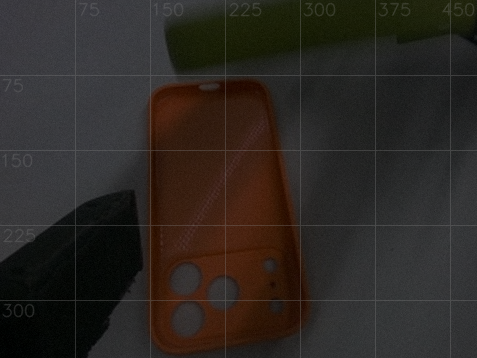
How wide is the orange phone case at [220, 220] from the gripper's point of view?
About 0.077 m.
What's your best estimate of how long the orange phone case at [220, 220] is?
About 0.155 m.
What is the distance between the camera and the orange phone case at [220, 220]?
About 0.193 m.
